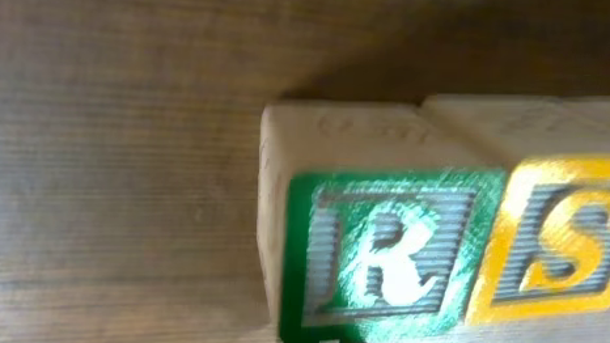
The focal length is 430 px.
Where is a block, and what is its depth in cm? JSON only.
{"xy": [594, 177], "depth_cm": 6.1}
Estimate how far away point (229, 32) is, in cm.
7.1
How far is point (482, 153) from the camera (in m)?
0.062
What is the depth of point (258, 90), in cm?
7.6
